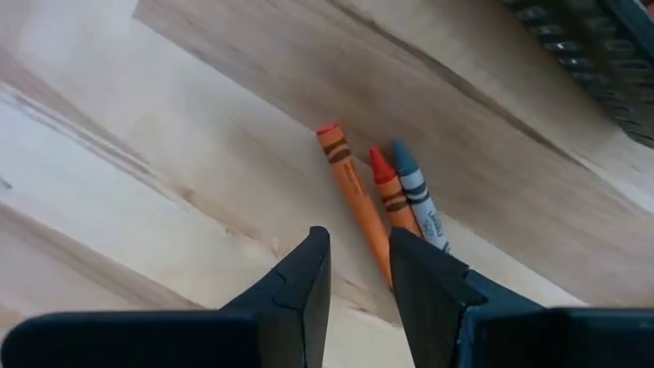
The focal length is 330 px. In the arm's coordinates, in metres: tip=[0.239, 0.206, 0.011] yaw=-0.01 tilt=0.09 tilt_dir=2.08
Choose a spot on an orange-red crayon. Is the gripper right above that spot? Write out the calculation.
Orange-red crayon: pixel (330, 134)
Spot straight below the gripper: (363, 221)
Offset right in the picture ≈ -0.012 m
Offset up in the picture ≈ 0.033 m
Picture right, in the arm's axes = (cos(yaw), sin(yaw)) = (cos(-0.01), sin(-0.01)) = (1.000, -0.010)
Picture up, in the arm's axes = (-sin(yaw), cos(yaw)) = (0.010, 1.000)
Move = offset right × picture right + offset up × picture up = -0.012 × (1.000, -0.010) + 0.033 × (0.010, 1.000) = (-0.012, 0.033) m
Target = tip + move = (0.239, 0.206) + (-0.012, 0.033) = (0.227, 0.239) m
Length of the move = √((-0.012)² + 0.033²) = 0.035 m
Lined up (within 0.02 m)? 0.035 ≥ 0.02, so no
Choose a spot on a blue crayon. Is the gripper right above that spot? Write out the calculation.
Blue crayon: pixel (412, 179)
Spot straight below the gripper: (363, 221)
Offset right in the picture ≈ 0.017 m
Offset up in the picture ≈ 0.017 m
Picture right, in the arm's axes = (cos(yaw), sin(yaw)) = (cos(-0.01), sin(-0.01)) = (1.000, -0.010)
Picture up, in the arm's axes = (-sin(yaw), cos(yaw)) = (0.010, 1.000)
Move = offset right × picture right + offset up × picture up = 0.017 × (1.000, -0.010) + 0.017 × (0.010, 1.000) = (0.017, 0.017) m
Target = tip + move = (0.239, 0.206) + (0.017, 0.017) = (0.256, 0.223) m
Length of the move = √(0.017² + 0.017²) = 0.024 m
Lined up (within 0.02 m)? 0.024 ≥ 0.02, so no
